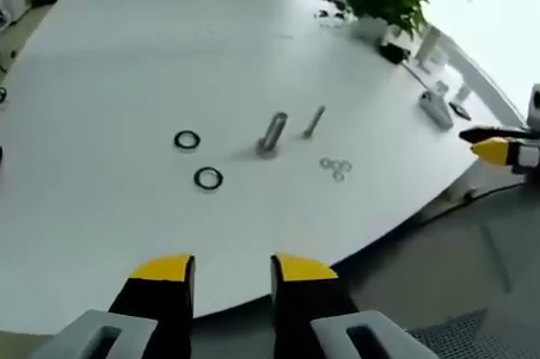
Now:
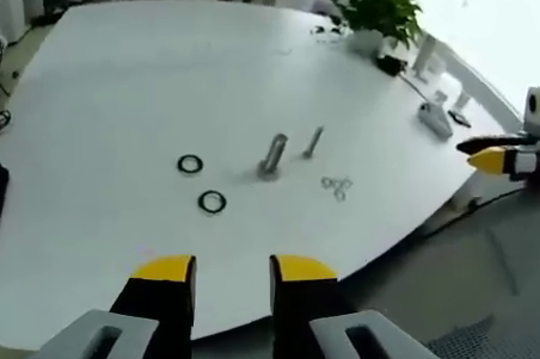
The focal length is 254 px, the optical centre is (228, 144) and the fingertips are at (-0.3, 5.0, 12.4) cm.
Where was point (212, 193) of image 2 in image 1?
[209, 170]
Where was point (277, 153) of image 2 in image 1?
[277, 131]
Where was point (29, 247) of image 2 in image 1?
[21, 226]
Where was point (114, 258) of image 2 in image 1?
[107, 237]
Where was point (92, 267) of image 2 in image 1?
[85, 247]
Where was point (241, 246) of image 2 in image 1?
[238, 226]
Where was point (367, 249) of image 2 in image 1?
[363, 234]
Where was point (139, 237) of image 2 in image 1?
[132, 215]
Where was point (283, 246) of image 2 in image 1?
[280, 228]
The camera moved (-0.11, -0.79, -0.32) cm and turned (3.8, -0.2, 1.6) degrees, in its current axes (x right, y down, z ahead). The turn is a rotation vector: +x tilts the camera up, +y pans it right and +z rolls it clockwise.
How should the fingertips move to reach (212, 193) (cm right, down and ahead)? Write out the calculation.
Same point in image 1: (209, 170)
Lens distortion: small
Without the rotation = (209, 170) rotated by (-3.8, 0.2, -1.6) degrees = (211, 188)
Disparity in y = 188 − 193 = -5 px, too small to triangulate
Estimated depth ≈ 32.0 cm
Right of the camera = (x − centre x) × depth / focal length = (212 − 228) × 32.0 / 254 = -2.0 cm
Down from the camera = (y − centre y) × depth / focal length = (193 − 144) × 32.0 / 254 = 6.2 cm
Offset = (right, down, depth) − fingertips = (-2.0, 6.2, 32.0) − (-0.3, 5.0, 12.4) = (-1.7, 1.2, 19.6) cm
Between the fingers? no
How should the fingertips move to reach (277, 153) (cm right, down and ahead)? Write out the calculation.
Same point in image 1: (277, 131)
Lens distortion: small
Without the rotation = (277, 131) rotated by (-3.8, 0.2, -1.6) degrees = (278, 146)
Disparity in y = 146 − 153 = -7 px, too small to triangulate
Estimated depth ≈ 32.4 cm
Right of the camera = (x − centre x) × depth / focal length = (277 − 228) × 32.4 / 254 = 6.3 cm
Down from the camera = (y − centre y) × depth / focal length = (153 − 144) × 32.4 / 254 = 1.1 cm
Offset = (right, down, depth) − fingertips = (6.3, 1.1, 32.4) − (-0.3, 5.0, 12.4) = (6.6, -3.9, 20.0) cm
Between the fingers? no
